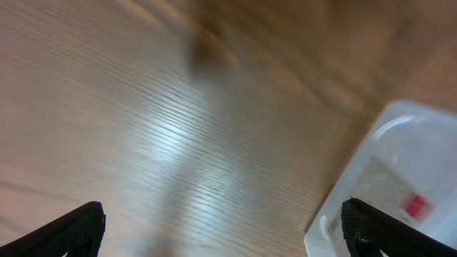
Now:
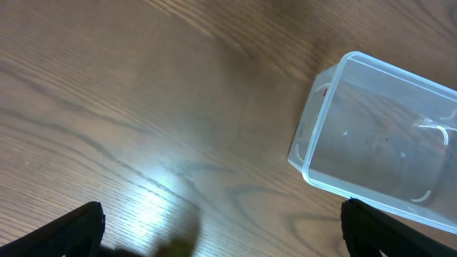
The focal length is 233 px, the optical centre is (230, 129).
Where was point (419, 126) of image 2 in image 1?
out of view
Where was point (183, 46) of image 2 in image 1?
[99, 47]
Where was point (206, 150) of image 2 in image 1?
[169, 224]
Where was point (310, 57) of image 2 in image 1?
[382, 63]
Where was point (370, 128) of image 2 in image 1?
out of view
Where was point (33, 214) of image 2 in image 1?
out of view
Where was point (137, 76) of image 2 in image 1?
[21, 112]
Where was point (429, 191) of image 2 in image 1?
out of view
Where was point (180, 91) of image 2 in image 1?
[110, 137]
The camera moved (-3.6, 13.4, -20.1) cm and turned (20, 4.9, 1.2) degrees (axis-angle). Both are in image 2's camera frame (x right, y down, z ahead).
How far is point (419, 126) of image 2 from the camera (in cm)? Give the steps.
In image 1: out of view, so can't triangulate
Depth ≈ 42.0 cm
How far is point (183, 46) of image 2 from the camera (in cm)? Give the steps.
In image 1: (99, 47)
Lens distortion: small
With the camera's turn undone = (99, 47) rotated by (-20, -4.9, -1.2) degrees = (79, 132)
Disparity in x = 79 − 183 = -104 px
Pixels from centre = 79 − 230 = -151 px
Depth = (focal length × move right − pixels from centre × move ahead) ÷ disparity = (233 × (-3.6) − (-151) × (-20.1)) ÷ (-104) = (-838.8 − 3035.1) ÷ (-104) = -3873.9 ÷ (-104) = 37.2 cm
